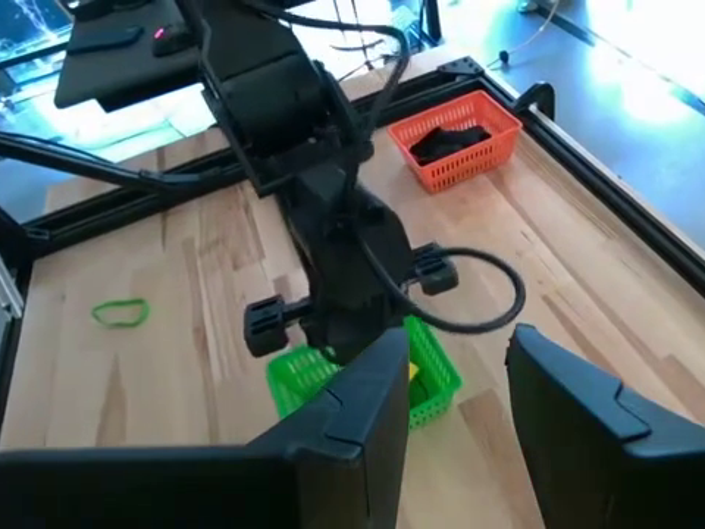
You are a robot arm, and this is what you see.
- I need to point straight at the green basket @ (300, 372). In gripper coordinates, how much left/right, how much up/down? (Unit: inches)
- left 5.0 inches and down 8.1 inches
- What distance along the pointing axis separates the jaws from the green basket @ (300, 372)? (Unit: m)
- ~0.303 metres
